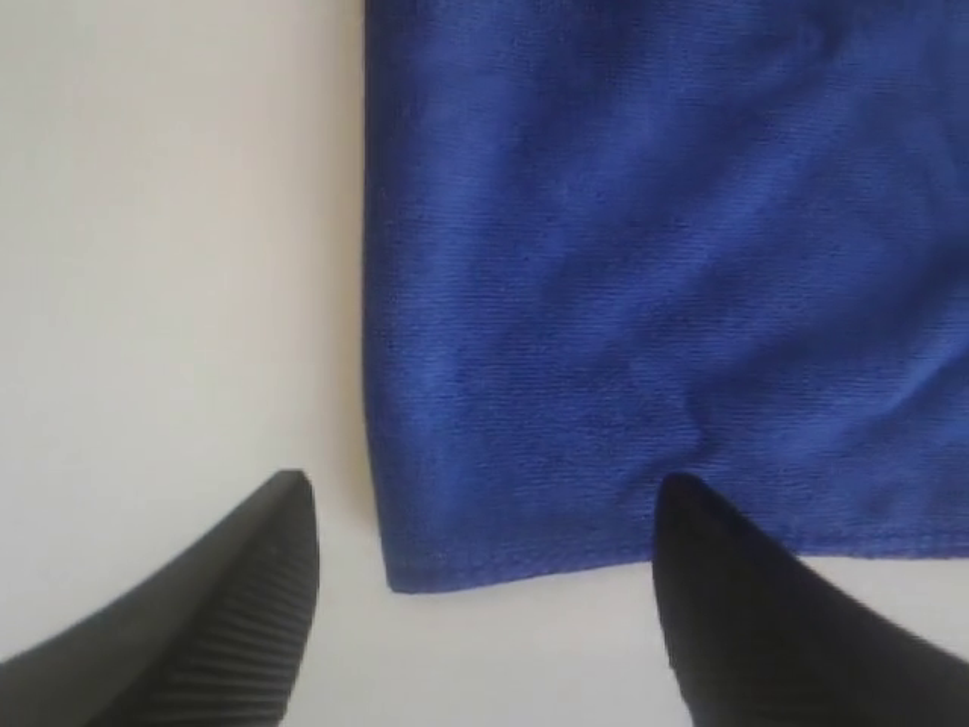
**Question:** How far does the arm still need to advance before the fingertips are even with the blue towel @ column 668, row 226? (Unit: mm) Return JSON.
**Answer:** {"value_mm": 79}

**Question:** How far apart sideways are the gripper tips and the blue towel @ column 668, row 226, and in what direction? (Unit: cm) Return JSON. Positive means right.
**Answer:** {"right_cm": 4.5}

